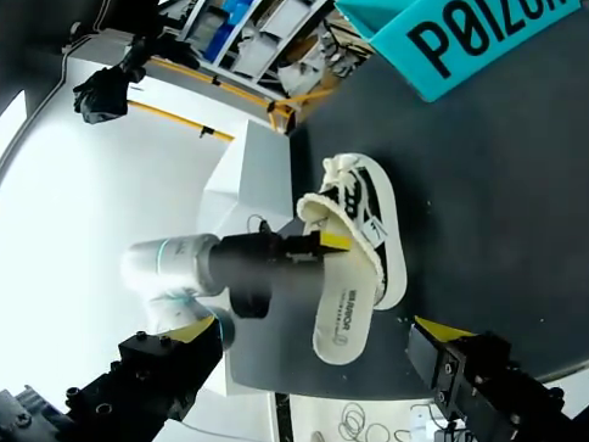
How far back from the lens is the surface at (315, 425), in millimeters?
roughly 1257 millimeters

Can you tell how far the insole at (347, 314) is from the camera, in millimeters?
roughly 277 millimeters

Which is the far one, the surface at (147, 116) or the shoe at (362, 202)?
the surface at (147, 116)

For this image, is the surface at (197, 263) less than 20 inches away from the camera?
yes

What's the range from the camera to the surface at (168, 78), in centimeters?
roughly 183.8 centimeters

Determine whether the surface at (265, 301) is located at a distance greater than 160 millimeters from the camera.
yes

